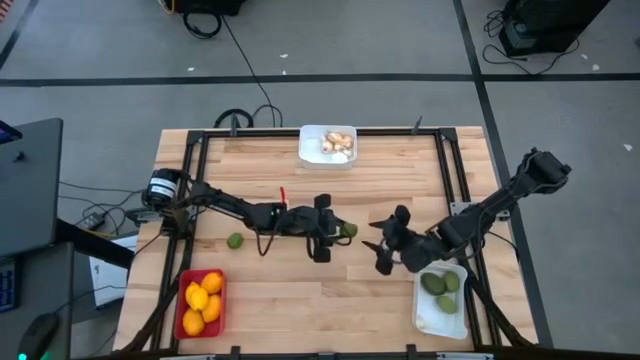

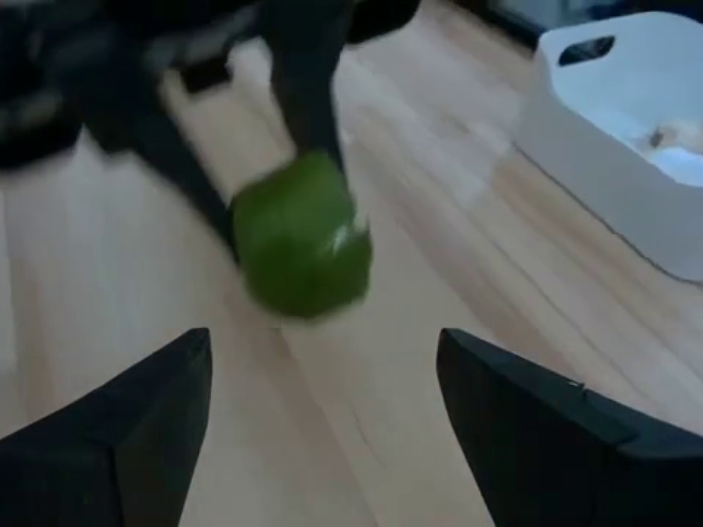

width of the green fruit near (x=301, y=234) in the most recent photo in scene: 3.8 centimeters
